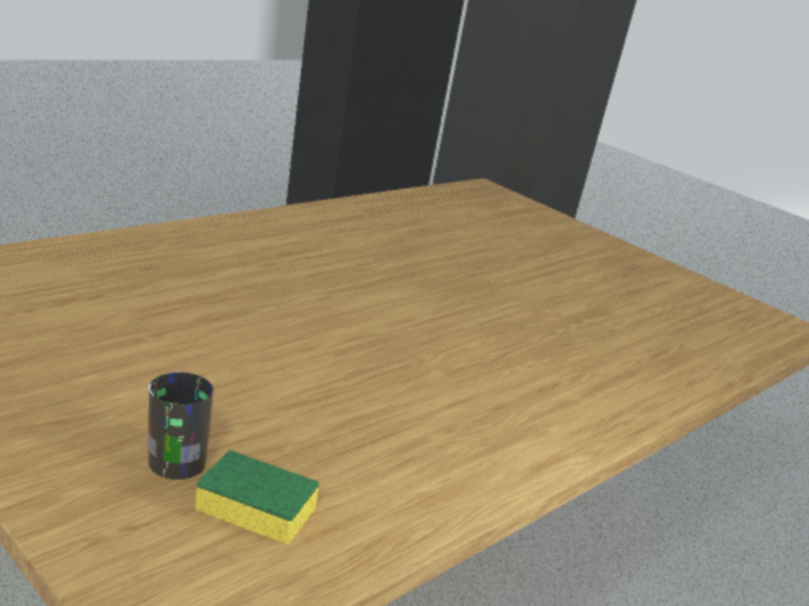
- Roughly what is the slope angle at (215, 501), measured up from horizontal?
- Roughly 89°
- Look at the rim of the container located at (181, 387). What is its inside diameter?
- Roughly 6.2cm
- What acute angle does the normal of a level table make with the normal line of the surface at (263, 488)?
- Roughly 0°
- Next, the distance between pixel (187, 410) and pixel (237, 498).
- Roughly 10.2cm
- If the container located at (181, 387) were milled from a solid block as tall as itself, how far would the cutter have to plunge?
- Roughly 9.2cm
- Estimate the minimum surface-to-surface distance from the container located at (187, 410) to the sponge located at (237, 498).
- Roughly 2.4cm
